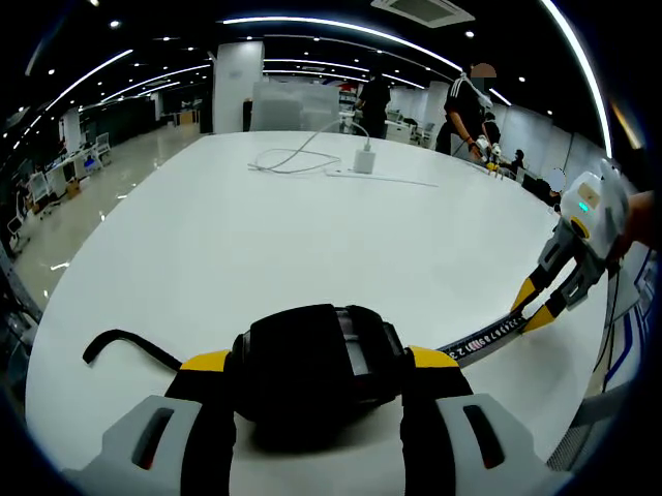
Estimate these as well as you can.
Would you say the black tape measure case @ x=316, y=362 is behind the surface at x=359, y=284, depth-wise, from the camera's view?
No
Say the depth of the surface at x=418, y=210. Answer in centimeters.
Its depth is about 37.1 centimeters.
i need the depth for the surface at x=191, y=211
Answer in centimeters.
28.5 centimeters, roughly.
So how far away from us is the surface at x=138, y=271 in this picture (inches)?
Its depth is about 7.1 inches.
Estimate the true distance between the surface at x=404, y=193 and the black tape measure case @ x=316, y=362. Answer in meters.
0.426 meters or so.
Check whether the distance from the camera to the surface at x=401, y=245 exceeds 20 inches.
No
